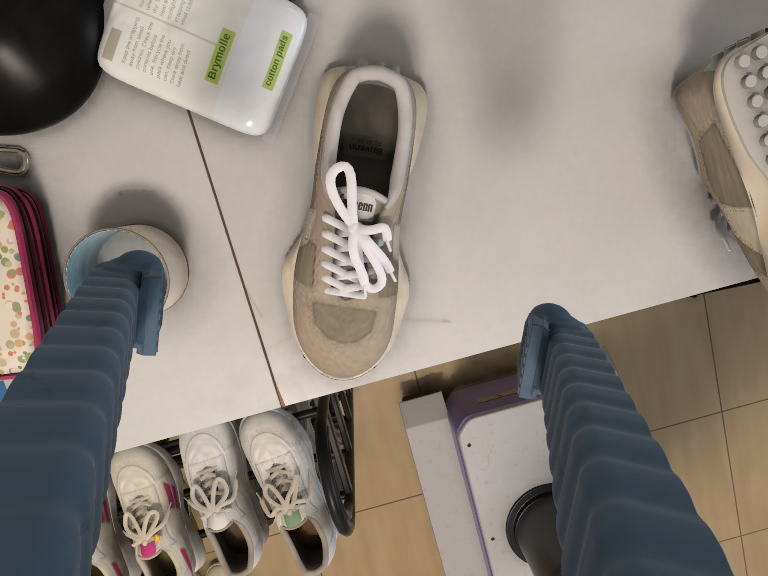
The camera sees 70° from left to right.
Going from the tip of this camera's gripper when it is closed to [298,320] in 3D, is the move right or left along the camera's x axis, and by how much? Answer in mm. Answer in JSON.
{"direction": "left", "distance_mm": 55}

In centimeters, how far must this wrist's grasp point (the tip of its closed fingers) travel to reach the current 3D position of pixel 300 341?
20.0

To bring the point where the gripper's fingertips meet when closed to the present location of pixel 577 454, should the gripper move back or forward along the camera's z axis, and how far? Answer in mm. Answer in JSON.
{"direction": "back", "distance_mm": 161}

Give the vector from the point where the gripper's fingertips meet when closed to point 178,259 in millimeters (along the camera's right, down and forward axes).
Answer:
(-162, -43, 186)

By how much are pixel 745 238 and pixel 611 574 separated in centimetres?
47.9

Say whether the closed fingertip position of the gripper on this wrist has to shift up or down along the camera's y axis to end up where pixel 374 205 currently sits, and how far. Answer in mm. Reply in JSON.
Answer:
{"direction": "up", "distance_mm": 80}

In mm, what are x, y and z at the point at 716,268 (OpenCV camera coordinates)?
(327, -19, 542)

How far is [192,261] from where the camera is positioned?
20.09 inches

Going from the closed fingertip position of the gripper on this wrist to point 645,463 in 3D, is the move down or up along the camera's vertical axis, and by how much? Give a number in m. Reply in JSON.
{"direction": "down", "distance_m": 0.025}

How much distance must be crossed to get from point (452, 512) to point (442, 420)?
23.1 cm

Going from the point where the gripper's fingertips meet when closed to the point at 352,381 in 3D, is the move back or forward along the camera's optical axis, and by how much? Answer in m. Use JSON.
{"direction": "forward", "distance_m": 0.238}

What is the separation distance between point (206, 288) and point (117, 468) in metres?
0.444

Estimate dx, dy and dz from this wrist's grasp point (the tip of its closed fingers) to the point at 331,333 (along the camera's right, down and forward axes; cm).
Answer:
(-2.5, 2.2, 17.0)

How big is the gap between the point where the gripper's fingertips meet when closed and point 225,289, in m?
0.251

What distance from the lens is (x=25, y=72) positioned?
0.437 metres

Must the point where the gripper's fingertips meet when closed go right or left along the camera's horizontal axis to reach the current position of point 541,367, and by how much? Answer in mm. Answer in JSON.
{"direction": "right", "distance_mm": 96}

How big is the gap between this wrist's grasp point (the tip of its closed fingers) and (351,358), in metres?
0.187

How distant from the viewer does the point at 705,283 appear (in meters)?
0.544

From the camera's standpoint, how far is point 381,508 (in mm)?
1420

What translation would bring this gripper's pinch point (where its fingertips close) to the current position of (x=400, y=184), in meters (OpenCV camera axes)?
(0.033, -0.097, 0.122)
